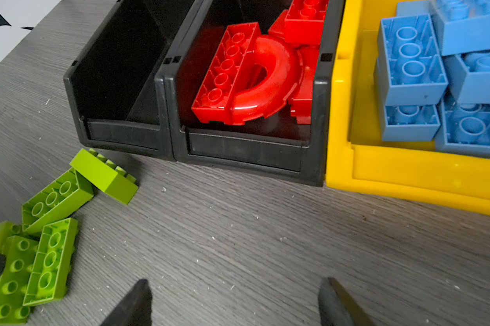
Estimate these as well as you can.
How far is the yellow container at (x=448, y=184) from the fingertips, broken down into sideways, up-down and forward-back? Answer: 11.6 cm right, then 0.3 cm up, then 5.5 cm forward
